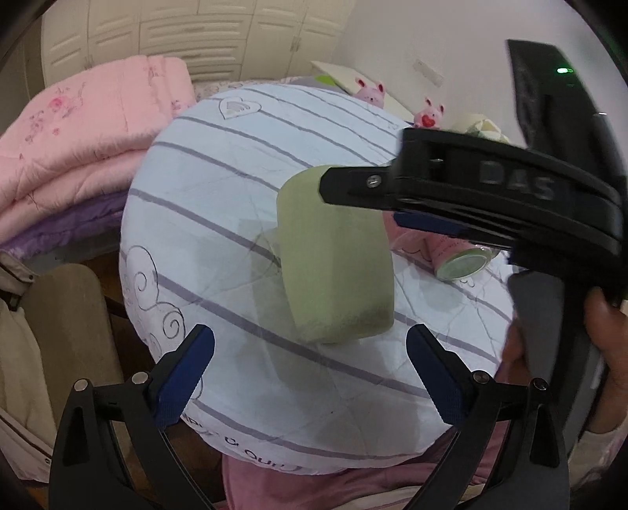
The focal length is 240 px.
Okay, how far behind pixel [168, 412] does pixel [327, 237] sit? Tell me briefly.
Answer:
The extra depth of pixel [327, 237] over pixel [168, 412] is 6.7 cm.
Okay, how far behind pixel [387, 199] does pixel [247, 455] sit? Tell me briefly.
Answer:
The extra depth of pixel [247, 455] over pixel [387, 199] is 3.8 cm.
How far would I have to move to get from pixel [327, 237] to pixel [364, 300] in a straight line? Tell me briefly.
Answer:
The 3D distance between pixel [327, 237] and pixel [364, 300] comes to 3.8 cm.
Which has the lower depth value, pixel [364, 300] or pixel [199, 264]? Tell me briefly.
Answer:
Of pixel [199, 264] and pixel [364, 300], the one nearer the lens is pixel [364, 300].
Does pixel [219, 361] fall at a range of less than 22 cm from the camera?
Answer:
Yep
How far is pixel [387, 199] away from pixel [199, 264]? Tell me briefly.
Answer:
The straight-line distance between pixel [387, 199] and pixel [199, 264] is 13.8 cm.
